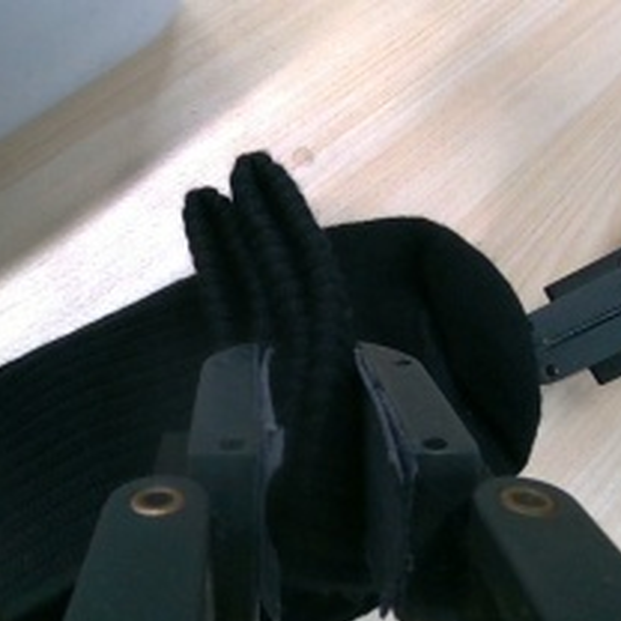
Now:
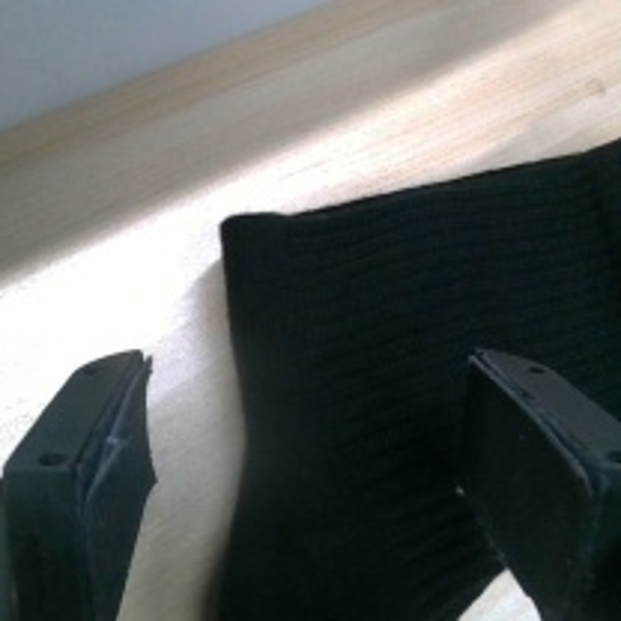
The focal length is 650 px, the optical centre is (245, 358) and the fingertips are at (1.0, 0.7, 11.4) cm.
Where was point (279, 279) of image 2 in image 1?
out of view
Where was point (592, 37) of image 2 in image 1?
[297, 104]
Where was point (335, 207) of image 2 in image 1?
[2, 367]
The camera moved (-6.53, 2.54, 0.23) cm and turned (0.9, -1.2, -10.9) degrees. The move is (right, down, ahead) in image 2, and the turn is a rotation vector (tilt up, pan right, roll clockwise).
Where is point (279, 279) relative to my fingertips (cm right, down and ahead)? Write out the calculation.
Same point in image 1: out of view, so can't triangulate
Depth by eye ≈ 11.9 cm
Right of the camera = (x − centre x) × depth / focal length = (279 − 245) × 11.9 / 650 = 0.6 cm
Down from the camera = (y − centre y) × depth / focal length = (279 − 358) × 11.9 / 650 = -1.4 cm
From the fingertips = (right, down, depth) − fingertips = (0.6, -1.4, 11.9) − (1.0, 0.7, 11.4) = (-0.4, -2.1, 0.5) cm
If I closed now, would that point be between the fingertips? no
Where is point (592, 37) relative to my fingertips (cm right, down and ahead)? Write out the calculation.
Same point in image 1: (297, 104)
Lens distortion: small
Without the rotation = (297, 104) rotated by (-0.9, 1.2, 10.9) degrees = (356, 131)
Disparity in x = 356 − 592 = -236 px
Pixels from centre = 356 − 245 = 111 px
Depth = (focal length × move right − pixels from centre × move ahead) / disparity = (650 × (-6.53) − 111 × 0.23) / (-236) = (-4244.5 − 25.53) / (-236) = -4270.03 / (-236) = 18.1 cm
Right of the camera ≈ 9.8 cm
Down from the camera ≈ -9.1 cm
From the fingertips = (right, down, depth) − fingertips = (9.8, -9.1, 18.1) − (1.0, 0.7, 11.4) = (8.8, -9.8, 6.7) cm
If I closed now, would that point be between the fingertips? no
